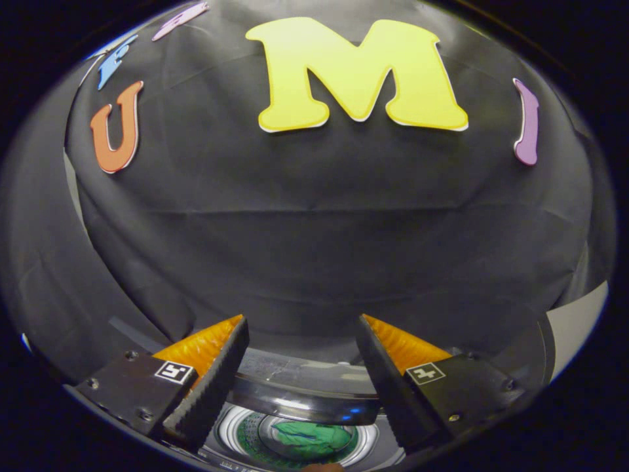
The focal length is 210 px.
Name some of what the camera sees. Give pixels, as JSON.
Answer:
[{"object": "lid", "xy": [301, 393]}]

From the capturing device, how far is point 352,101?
230mm

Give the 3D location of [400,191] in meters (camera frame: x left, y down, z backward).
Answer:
(-0.132, -0.078, -0.300)

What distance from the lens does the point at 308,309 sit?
44.8cm

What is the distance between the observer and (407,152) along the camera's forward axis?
0.264m

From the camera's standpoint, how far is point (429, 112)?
216 mm

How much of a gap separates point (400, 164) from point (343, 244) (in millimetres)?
181

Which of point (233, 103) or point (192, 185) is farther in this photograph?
point (192, 185)

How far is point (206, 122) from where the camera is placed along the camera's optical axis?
269 mm

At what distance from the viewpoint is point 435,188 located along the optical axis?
28.7 cm

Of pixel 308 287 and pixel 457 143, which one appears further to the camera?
pixel 308 287

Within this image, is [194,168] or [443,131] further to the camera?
[194,168]

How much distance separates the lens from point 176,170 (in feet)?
1.076

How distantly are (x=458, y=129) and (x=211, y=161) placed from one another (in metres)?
0.411

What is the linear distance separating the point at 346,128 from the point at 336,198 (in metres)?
0.124

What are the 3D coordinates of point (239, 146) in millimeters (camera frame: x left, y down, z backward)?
(117, -164, -291)

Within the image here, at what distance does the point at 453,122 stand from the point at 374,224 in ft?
0.783

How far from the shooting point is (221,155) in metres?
0.303
